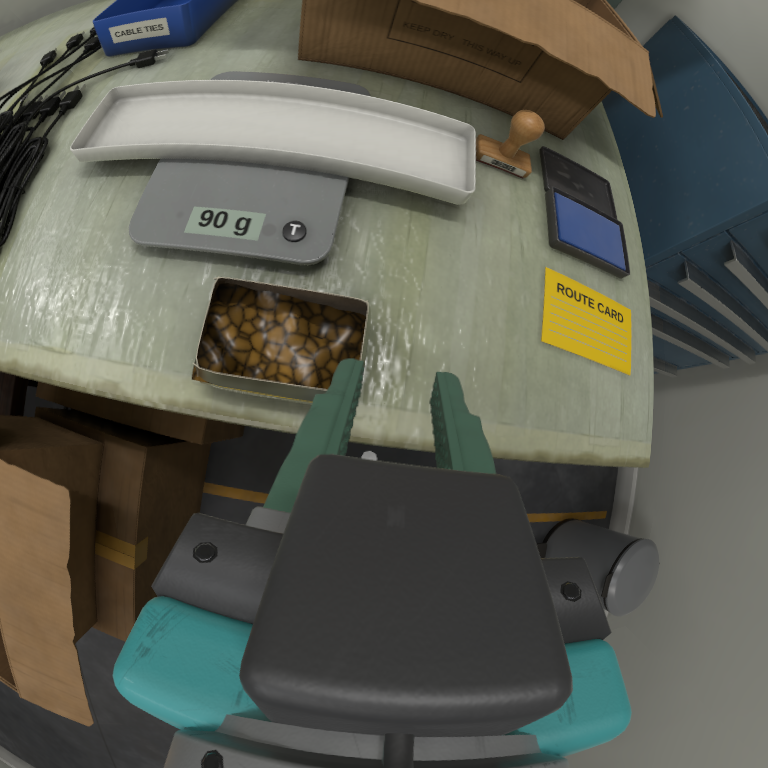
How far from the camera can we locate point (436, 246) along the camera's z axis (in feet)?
0.928

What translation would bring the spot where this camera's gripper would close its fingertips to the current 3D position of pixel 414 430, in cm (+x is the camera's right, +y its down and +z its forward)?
(1.6, 3.5, 9.3)

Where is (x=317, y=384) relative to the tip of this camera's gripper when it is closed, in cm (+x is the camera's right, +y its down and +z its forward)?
(-5.0, 0.1, 6.5)

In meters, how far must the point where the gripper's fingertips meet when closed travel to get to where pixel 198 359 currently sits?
0.129

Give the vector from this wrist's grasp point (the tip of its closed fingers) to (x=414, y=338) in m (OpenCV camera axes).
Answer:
(0.017, -0.033, 0.101)

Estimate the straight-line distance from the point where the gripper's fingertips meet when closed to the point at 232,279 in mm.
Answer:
119

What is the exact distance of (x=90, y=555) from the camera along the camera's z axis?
41.9 cm

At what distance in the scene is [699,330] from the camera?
0.537 meters

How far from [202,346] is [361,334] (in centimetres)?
10.9

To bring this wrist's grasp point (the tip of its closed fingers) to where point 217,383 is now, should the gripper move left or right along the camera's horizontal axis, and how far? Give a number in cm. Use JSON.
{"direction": "left", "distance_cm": 11.0}

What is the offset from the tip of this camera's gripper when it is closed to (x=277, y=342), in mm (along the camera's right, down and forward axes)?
(-77, -27, 61)

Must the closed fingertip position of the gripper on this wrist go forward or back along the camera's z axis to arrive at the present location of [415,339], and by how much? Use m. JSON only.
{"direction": "forward", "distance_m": 0.101}

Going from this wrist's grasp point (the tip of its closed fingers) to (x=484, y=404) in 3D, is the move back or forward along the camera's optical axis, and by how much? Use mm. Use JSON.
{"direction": "forward", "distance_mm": 107}

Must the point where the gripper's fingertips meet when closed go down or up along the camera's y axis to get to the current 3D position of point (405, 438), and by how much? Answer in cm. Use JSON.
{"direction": "down", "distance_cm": 4.1}

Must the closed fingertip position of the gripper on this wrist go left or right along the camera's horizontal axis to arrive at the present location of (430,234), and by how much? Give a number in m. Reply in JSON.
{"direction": "right", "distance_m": 0.033}

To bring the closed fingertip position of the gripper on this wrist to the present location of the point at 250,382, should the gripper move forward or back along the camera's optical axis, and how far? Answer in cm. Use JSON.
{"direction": "forward", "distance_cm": 2.7}

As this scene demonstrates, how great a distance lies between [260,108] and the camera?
9.59 inches

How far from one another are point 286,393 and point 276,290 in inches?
2.75

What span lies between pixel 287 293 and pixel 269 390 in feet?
0.226

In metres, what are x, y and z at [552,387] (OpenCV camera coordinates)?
(0.149, 0.003, 0.292)
